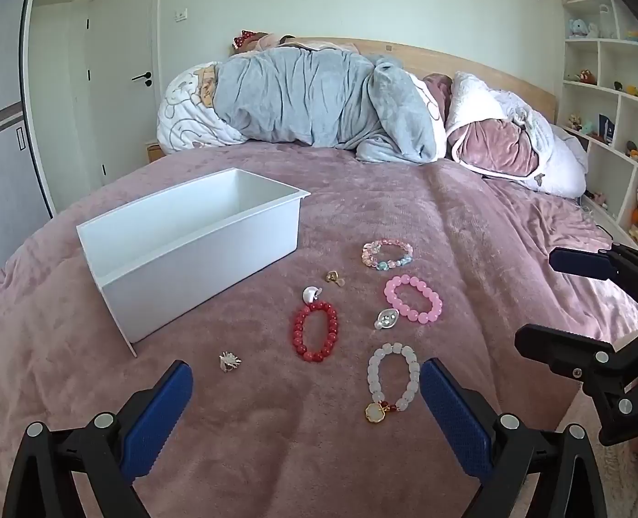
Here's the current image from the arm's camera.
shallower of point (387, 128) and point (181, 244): Point (181, 244).
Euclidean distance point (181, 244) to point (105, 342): 15.4 centimetres.
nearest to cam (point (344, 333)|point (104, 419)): Point (104, 419).
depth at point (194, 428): 19.1 centimetres.
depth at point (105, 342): 24.7 centimetres.
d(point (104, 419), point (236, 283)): 30.6 centimetres.
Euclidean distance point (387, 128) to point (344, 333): 72.1 centimetres.
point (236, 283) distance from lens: 35.6 centimetres.
